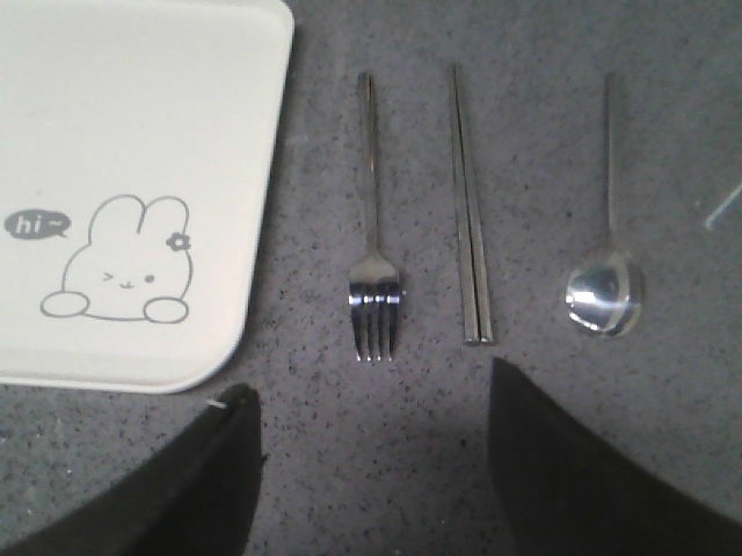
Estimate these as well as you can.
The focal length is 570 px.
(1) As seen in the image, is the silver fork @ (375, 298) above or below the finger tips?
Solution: Above.
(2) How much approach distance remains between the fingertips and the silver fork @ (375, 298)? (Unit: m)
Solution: Approx. 0.154 m.
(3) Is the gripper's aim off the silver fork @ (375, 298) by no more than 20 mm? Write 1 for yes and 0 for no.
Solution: 0
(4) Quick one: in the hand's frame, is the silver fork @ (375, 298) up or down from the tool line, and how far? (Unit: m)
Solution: 0.041 m down.
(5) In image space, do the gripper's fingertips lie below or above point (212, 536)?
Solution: Above.
